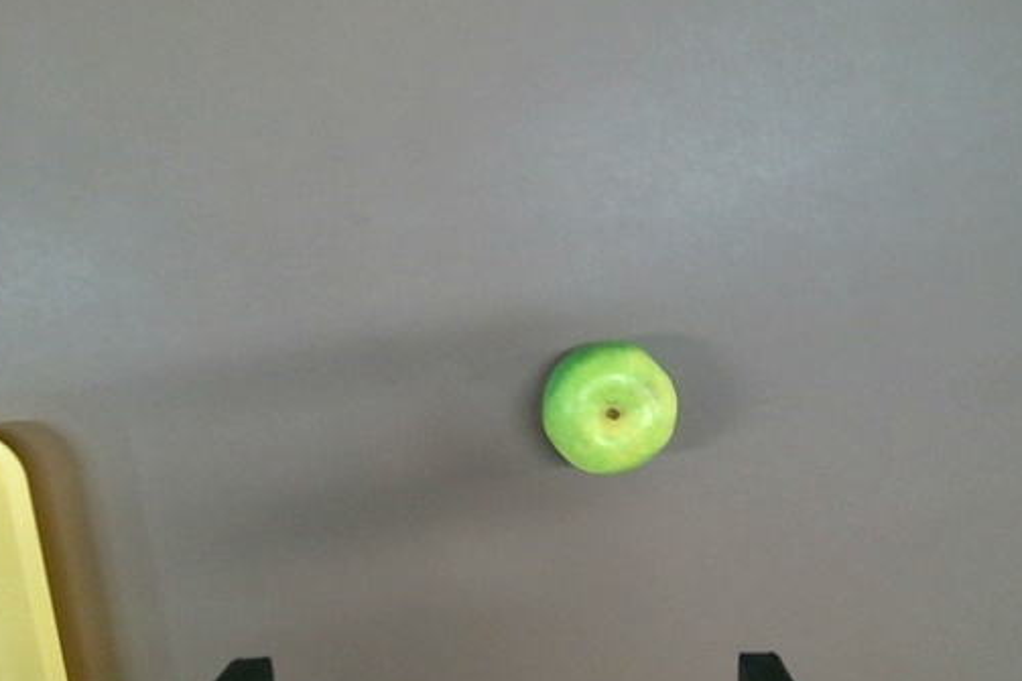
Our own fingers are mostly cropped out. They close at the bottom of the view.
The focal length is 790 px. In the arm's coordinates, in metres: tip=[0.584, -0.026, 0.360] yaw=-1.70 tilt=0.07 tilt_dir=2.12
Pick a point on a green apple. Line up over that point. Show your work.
Green apple: at (610, 399)
Spot straight below the gripper: (564, 401)
Error right in the image ≈ 0.027 m
Error up in the image ≈ 0.002 m
Image right, in the arm's axes = (cos(yaw), sin(yaw)) = (cos(-1.70), sin(-1.70)) = (-0.129, -0.992)
Image up, in the arm's axes = (-sin(yaw), cos(yaw)) = (0.992, -0.129)
Move = error right * image right + error up * image up = 0.027 * (-0.129, -0.992) + 0.002 * (0.992, -0.129) = (-0.001, -0.027) m
New position = tip + move = (0.584, -0.026) + (-0.001, -0.027) = (0.583, -0.053) m
Length of the move = sqrt((-0.001)^2 + (-0.027)^2) = 0.027 m
Lined up to begin with (within 0.02 m)? 0.027 >= 0.02, so no
